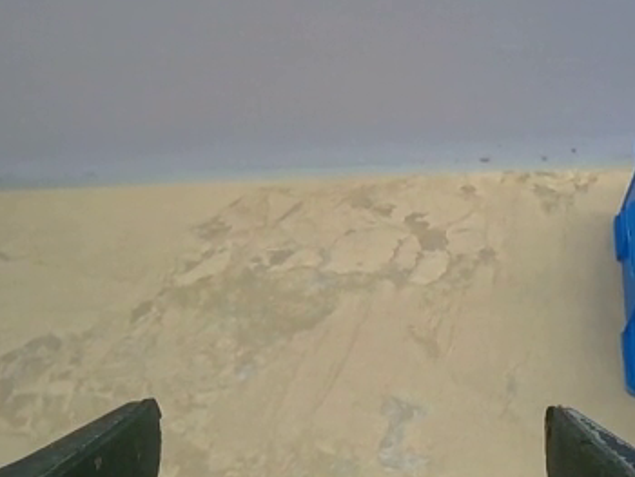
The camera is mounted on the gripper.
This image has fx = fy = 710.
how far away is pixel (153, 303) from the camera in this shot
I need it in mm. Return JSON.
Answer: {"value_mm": 545}
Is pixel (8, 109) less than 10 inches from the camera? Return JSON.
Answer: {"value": false}
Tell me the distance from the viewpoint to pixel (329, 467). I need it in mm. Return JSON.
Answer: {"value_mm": 443}
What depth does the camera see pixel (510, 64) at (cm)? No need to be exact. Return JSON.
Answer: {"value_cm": 62}
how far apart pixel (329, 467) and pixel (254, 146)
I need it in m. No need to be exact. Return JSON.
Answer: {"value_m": 0.33}
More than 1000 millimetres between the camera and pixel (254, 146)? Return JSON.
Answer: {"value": false}
